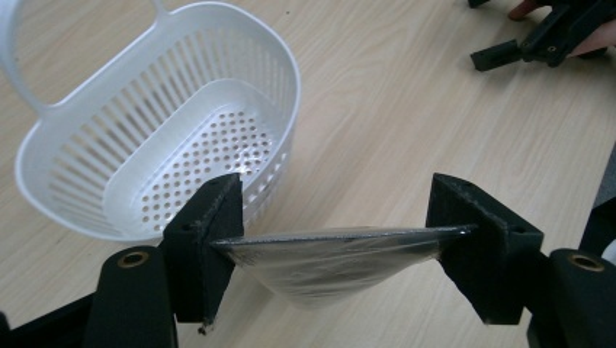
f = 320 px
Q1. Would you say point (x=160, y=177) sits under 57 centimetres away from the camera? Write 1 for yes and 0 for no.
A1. 1

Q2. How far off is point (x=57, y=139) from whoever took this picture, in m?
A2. 0.177 metres from the camera.

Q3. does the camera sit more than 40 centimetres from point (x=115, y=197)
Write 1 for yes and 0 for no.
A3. 0

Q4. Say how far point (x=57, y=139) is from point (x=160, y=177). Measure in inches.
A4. It's about 3.5 inches.

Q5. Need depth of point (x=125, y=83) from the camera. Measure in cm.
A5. The depth is 19.8 centimetres.

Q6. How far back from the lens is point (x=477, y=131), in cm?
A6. Looks like 30.6 centimetres.

